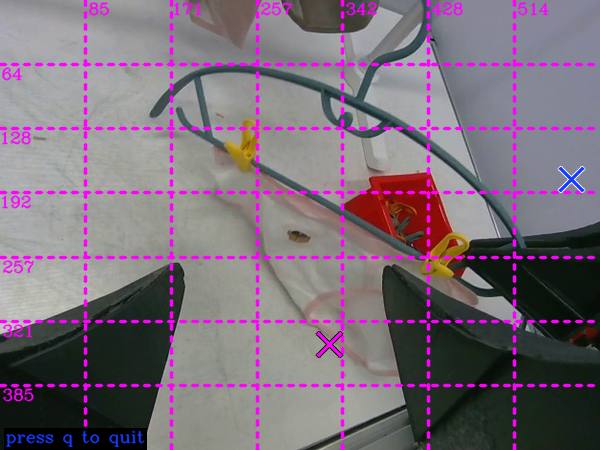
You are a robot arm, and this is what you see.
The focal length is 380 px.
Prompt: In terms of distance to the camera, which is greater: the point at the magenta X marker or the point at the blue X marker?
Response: The point at the blue X marker, I'd say.

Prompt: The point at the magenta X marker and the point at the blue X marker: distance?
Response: Somewhere around 54.2 cm.

